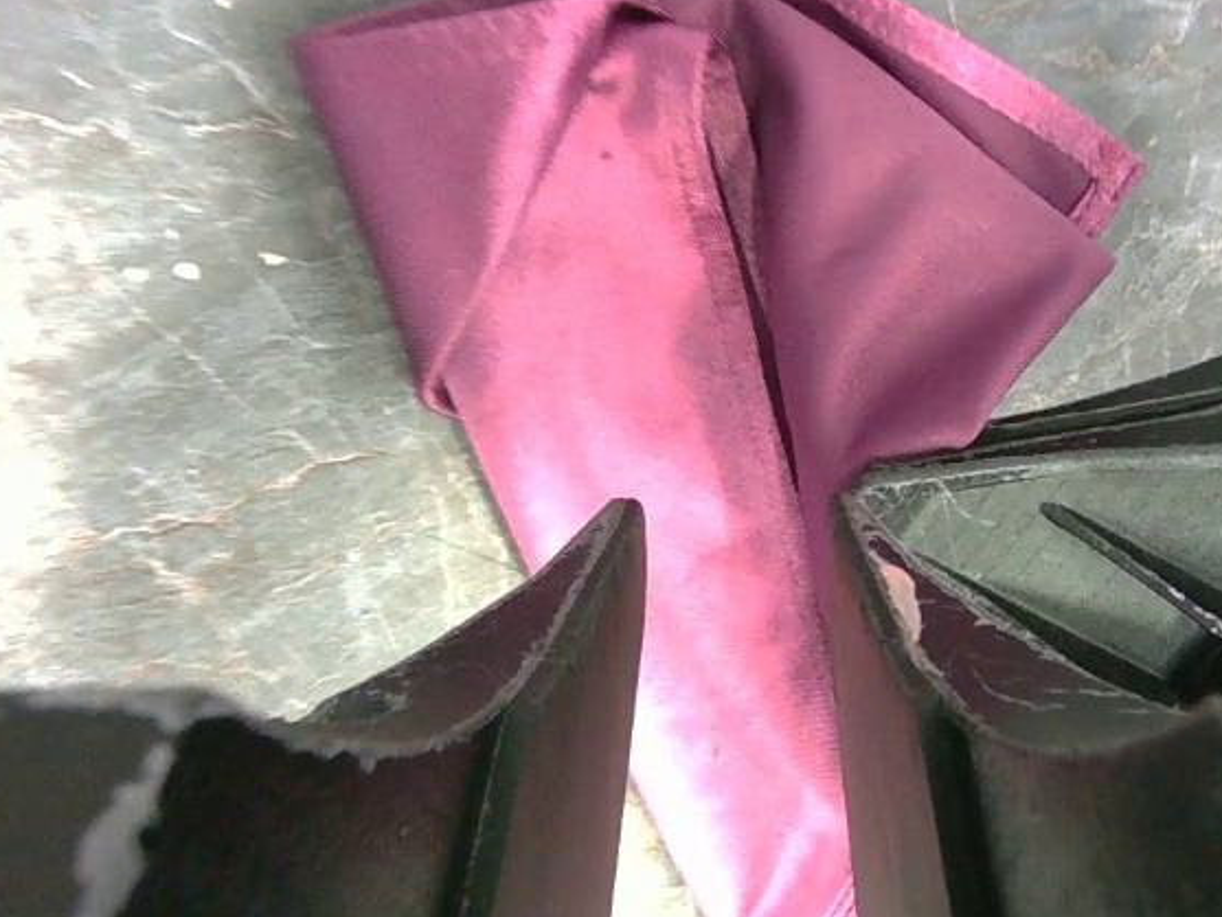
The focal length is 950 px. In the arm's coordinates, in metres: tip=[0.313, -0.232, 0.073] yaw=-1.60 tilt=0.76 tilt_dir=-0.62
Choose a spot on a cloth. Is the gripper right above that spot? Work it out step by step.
Cloth: at (731, 209)
Where the gripper would land: (623, 439)
Gap right in the picture ≈ 0.020 m
Gap up in the picture ≈ 0.045 m
Picture right, in the arm's axes = (cos(yaw), sin(yaw)) = (cos(-1.60), sin(-1.60)) = (-0.029, -1.000)
Picture up, in the arm's axes = (-sin(yaw), cos(yaw)) = (1.000, -0.029)
Move = gap right × picture right + gap up × picture up = 0.020 × (-0.029, -1.000) + 0.045 × (1.000, -0.029) = (0.044, -0.021) m
New position = tip + move = (0.313, -0.232) + (0.044, -0.021) = (0.357, -0.253) m
Distance to move = √(0.044² + (-0.021)²) = 0.049 m
Lined up (within 0.02 m)? 0.049 ≥ 0.02, so no
